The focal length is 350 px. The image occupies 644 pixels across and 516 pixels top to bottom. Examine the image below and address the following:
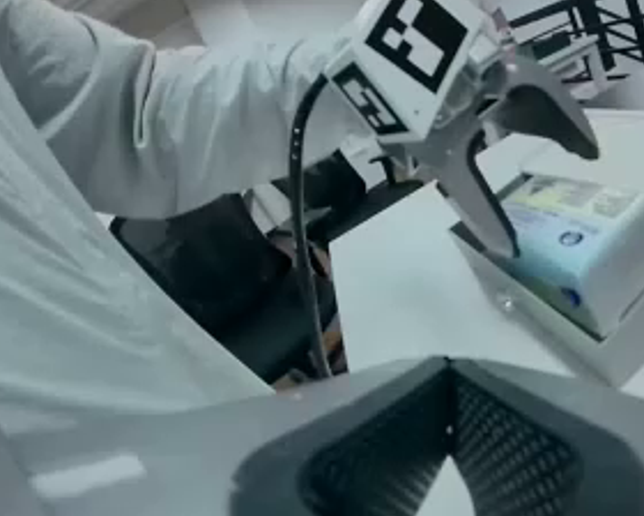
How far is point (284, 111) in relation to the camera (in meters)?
0.283

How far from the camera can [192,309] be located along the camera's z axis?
3.739ft

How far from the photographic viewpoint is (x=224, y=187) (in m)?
0.346

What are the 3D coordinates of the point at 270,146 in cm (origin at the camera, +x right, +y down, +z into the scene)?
(-4.9, -9.7, 31.3)

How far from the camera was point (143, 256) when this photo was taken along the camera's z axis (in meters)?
1.096

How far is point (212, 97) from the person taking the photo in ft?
0.963

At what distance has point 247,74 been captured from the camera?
0.923 feet

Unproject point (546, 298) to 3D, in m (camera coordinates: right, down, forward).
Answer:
(0.144, 0.032, 0.199)

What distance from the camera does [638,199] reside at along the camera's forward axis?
14.6 centimetres

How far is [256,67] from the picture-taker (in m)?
0.279

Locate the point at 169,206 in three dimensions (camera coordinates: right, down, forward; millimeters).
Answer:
(-152, -46, 357)

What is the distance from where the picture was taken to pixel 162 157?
1.050 ft
